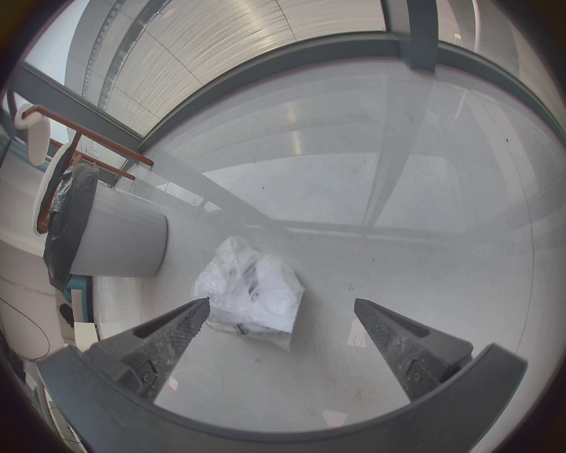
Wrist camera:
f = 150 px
Input: How far is the surface at x=307, y=117 from where the picture was taken?
[A] 0.485 meters
[B] 0.101 meters
[C] 0.222 meters
Output: [C]
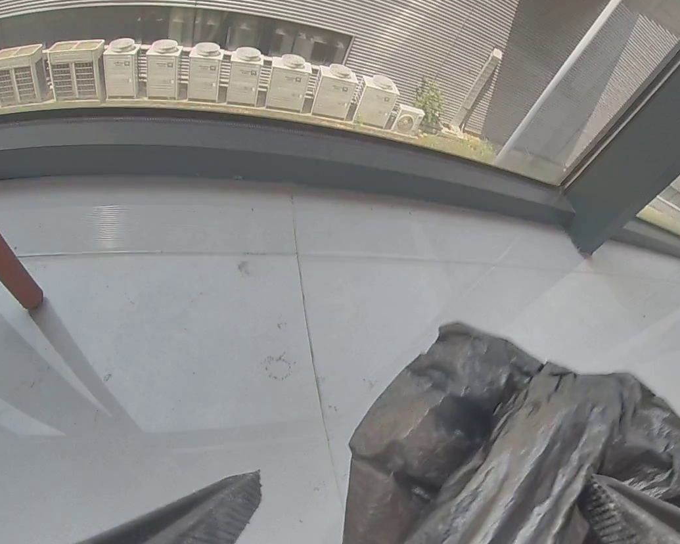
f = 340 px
Input: How far is the surface at x=324, y=452 from where the picture was taken?
[A] 1.148 meters
[B] 0.295 meters
[C] 2.263 meters
[D] 0.582 meters
Output: [B]
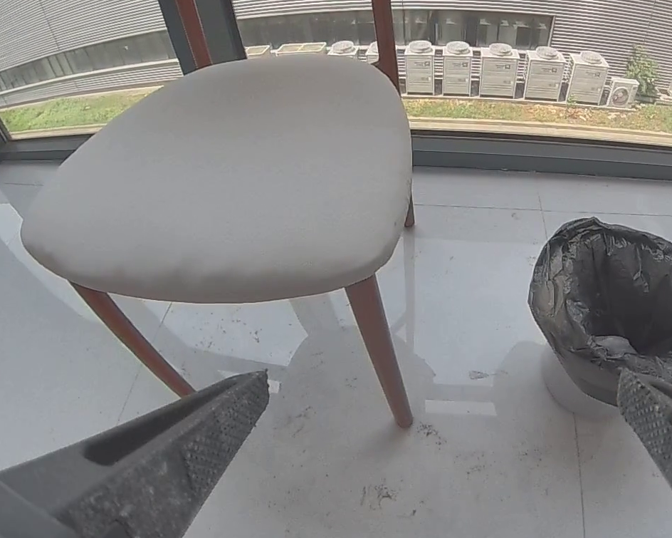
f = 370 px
Input: How far is the surface at x=514, y=440 from where the picture was taken?
[A] 0.511 meters
[B] 0.877 meters
Output: [A]
